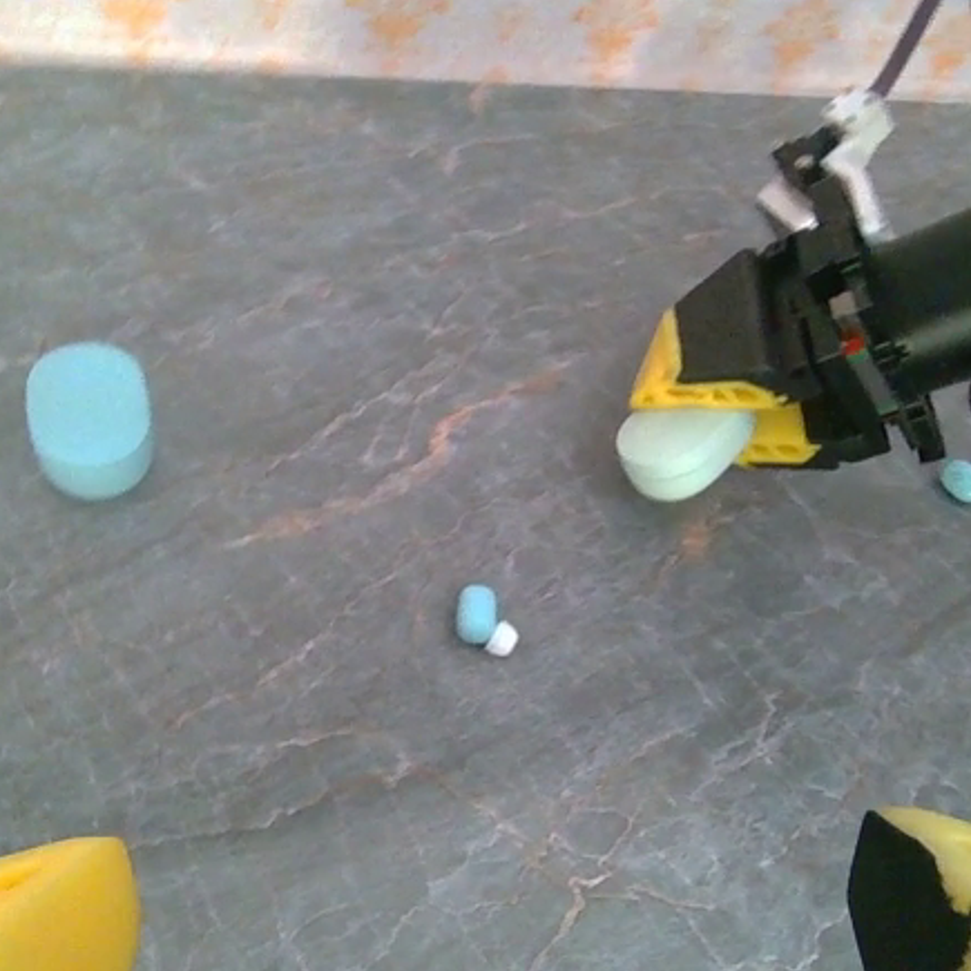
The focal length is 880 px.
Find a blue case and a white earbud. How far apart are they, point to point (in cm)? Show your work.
Blue case: at (88, 418), depth ≈ 30.6 cm
White earbud: at (501, 639), depth ≈ 30.9 cm
Difference across the image ≈ 16.4 cm
Depth difference = 30.9 - 30.6 = 0.3 cm
Total distance = sqrt(difference across the image^2 + depth difference^2) = sqrt(16.4^2 + 0.3^2) = 16.4 cm
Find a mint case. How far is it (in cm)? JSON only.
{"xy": [679, 458], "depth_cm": 34.6}
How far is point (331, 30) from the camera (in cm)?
50.0
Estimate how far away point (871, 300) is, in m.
0.28
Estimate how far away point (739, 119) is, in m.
0.58
